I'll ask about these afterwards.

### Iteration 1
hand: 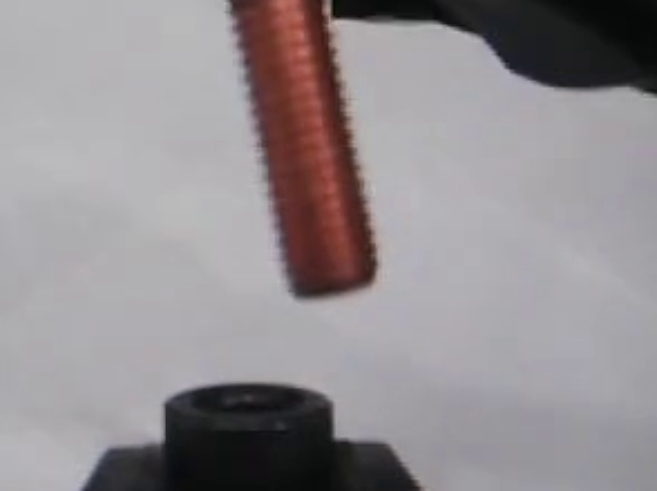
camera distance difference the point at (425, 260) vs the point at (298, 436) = 20.4 inches
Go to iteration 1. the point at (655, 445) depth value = 23.5 inches

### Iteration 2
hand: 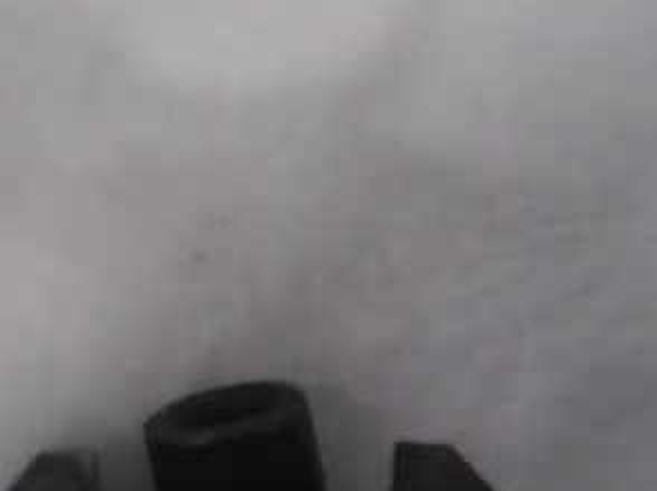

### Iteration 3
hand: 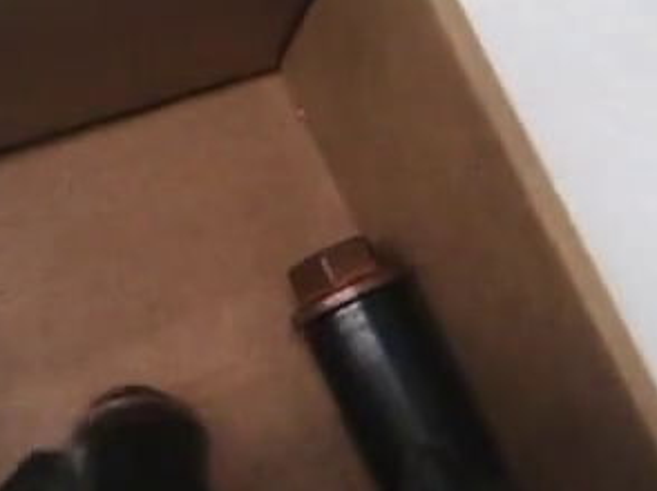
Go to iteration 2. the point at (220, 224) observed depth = 4.9 inches
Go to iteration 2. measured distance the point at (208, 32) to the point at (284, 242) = 1.0 inches
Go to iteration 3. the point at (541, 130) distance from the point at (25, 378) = 4.2 inches
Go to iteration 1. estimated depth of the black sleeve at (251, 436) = 4.1 inches
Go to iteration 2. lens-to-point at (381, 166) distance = 5.1 inches
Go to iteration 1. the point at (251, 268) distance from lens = 21.4 inches
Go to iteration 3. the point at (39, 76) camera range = 6.4 inches
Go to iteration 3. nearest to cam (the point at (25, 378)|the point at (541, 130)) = the point at (25, 378)
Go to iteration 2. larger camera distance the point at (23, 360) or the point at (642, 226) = the point at (642, 226)
